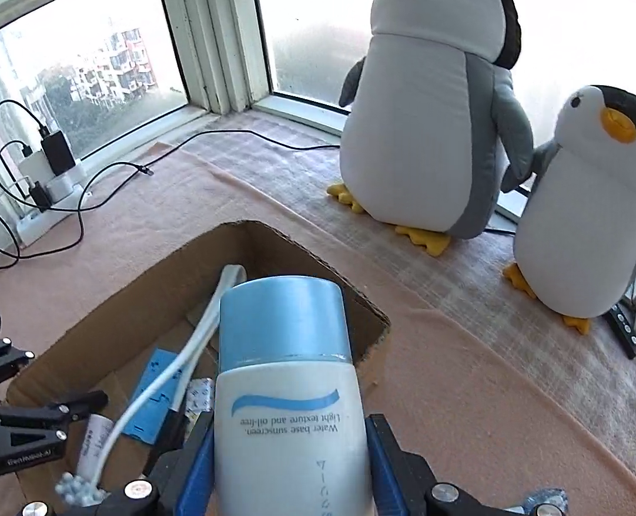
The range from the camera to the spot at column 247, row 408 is 91 millimetres.
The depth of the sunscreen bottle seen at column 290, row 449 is 83 millimetres.
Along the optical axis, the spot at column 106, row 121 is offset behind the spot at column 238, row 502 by 450 millimetres.
